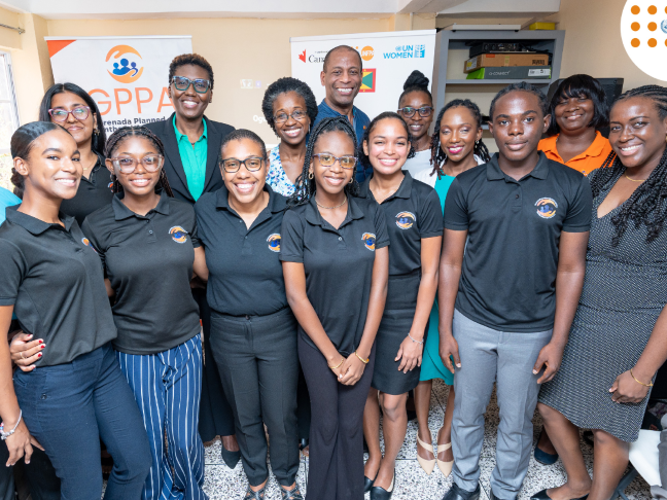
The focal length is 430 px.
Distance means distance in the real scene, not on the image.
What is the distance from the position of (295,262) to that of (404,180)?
622mm

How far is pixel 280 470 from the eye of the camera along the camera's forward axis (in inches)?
79.1

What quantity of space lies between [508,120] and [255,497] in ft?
6.76

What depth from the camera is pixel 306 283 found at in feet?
5.63

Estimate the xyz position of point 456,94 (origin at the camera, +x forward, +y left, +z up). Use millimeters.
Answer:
(5168, -1437, 1843)

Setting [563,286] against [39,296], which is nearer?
[39,296]

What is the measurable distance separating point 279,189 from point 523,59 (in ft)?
12.0

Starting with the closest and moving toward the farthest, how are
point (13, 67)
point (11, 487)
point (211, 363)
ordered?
point (11, 487), point (211, 363), point (13, 67)

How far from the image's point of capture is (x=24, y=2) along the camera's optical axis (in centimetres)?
405

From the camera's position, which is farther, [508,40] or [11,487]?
[508,40]

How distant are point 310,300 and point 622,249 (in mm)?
1248

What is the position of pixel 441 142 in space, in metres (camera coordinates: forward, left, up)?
(2.25, -0.55, 0.56)

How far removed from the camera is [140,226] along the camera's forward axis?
5.39 ft

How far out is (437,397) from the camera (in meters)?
3.05

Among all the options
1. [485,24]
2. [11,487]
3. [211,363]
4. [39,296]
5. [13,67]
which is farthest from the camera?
[485,24]

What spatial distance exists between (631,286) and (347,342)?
1140mm

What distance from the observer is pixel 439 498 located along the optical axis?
2.18 metres

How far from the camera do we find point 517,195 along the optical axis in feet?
5.84

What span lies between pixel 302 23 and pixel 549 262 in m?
4.14

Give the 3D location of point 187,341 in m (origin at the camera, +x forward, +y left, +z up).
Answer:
(1.78, 0.62, -0.39)

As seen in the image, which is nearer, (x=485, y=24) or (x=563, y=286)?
(x=563, y=286)

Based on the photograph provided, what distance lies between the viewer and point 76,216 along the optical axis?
1.93 meters

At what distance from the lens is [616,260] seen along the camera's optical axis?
5.93ft
